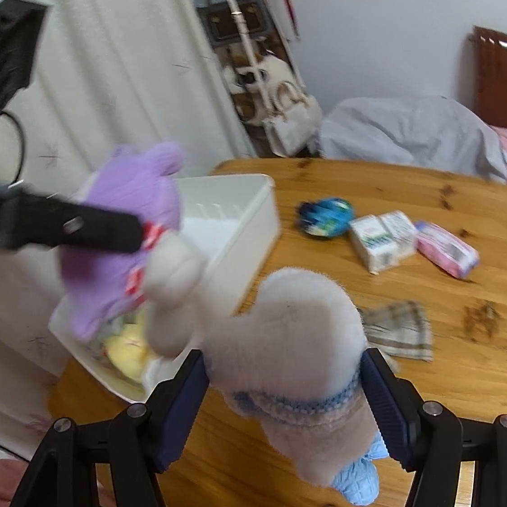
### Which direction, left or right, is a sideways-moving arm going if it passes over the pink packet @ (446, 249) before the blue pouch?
left

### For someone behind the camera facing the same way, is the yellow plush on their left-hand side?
yes

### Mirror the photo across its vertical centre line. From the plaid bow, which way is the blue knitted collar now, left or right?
right

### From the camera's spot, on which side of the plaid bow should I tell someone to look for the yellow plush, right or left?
left

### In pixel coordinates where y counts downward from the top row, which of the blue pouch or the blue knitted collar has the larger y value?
the blue knitted collar

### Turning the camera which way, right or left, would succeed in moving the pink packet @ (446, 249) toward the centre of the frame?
right

